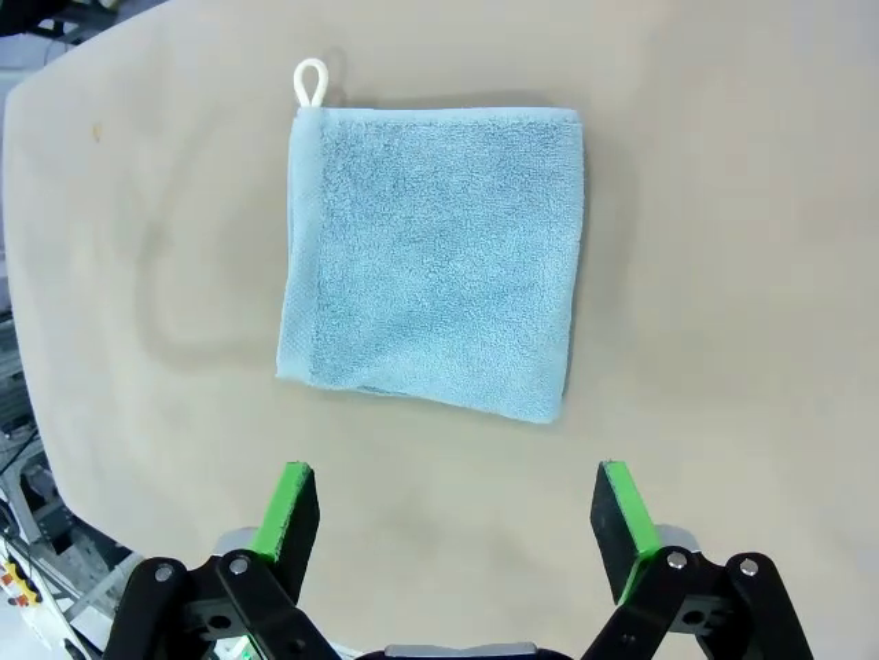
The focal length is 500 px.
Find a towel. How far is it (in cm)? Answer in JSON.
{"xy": [434, 220], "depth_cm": 28.4}
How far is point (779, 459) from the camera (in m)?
0.26
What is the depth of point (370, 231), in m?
0.30
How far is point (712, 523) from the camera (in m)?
0.29
